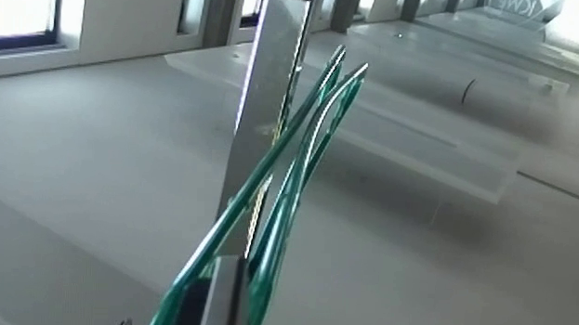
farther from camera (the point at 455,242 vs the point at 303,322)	point at 455,242
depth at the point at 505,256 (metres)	3.69
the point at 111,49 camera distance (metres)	5.16
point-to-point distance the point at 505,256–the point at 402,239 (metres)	0.63
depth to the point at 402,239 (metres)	3.61
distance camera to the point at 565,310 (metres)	3.27
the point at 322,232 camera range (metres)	3.45
